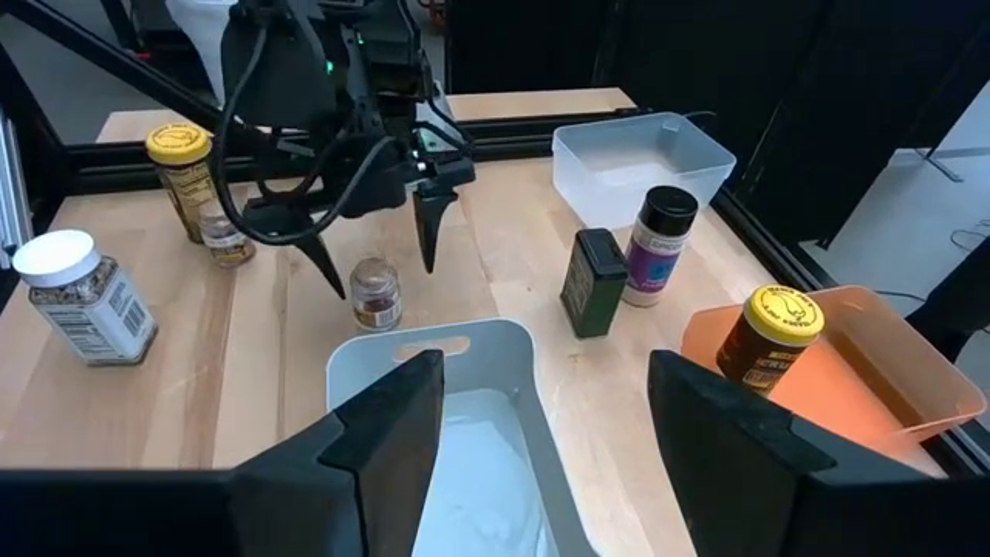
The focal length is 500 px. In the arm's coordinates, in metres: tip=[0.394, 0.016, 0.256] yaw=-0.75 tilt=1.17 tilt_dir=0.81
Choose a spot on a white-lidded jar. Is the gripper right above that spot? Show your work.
White-lidded jar: at (84, 294)
Going straight down, the gripper lands: below the picture
Gap right in the picture ≈ -0.295 m
Gap up in the picture ≈ 0.176 m
Picture right, in the arm's axes = (cos(yaw), sin(yaw)) = (cos(-0.75), sin(-0.75)) = (0.732, -0.682)
Picture up, in the arm's axes = (-sin(yaw), cos(yaw)) = (0.682, 0.732)
Move = gap right · picture right + gap up · picture up = -0.295 · (0.732, -0.682) + 0.176 · (0.682, 0.732) = (-0.096, 0.330) m
New position = tip + move = (0.394, 0.016) + (-0.096, 0.330) = (0.298, 0.346) m
Distance to move = √((-0.096)² + 0.330²) = 0.344 m
Lined up (within 0.02 m)? 0.344 ≥ 0.02, so no
